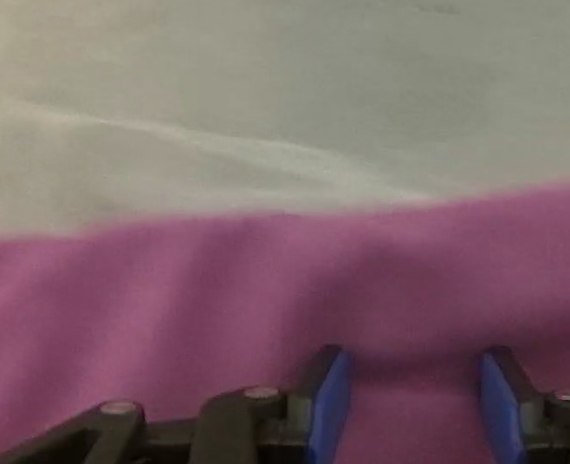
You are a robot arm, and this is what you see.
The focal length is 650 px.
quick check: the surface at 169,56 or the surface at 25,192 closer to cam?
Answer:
The surface at 25,192.
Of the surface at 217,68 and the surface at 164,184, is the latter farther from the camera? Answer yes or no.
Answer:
No.
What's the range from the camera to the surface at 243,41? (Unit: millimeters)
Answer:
343mm.
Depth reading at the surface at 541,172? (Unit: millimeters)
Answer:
242mm.
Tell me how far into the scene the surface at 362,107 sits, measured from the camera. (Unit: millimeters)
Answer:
287mm.
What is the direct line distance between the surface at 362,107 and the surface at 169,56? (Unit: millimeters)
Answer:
122mm.
